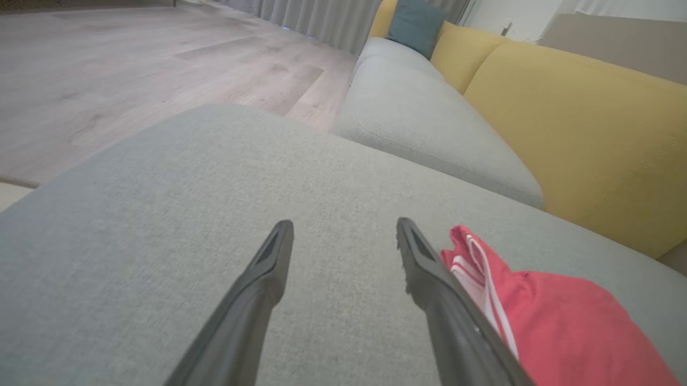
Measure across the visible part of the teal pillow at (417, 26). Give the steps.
Real size ≈ 43.2 cm
Endpoints: (393, 17), (437, 34)
Apparent size = √((437 − 393)² + (34 − 17)²) = 47 px
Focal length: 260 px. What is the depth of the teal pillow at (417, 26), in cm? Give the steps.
Distance from the camera = focal length × real size ÷ apparent size = 260 × 43.2 ÷ 47 = 239.0 cm
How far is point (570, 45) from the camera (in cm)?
120.8
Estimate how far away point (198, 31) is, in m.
1.928
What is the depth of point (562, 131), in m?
0.732
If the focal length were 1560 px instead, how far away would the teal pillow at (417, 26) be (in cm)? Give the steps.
Distance from the camera = focal length × real size ÷ apparent size = 1560 × 43.2 ÷ 47 = 1433.9 cm
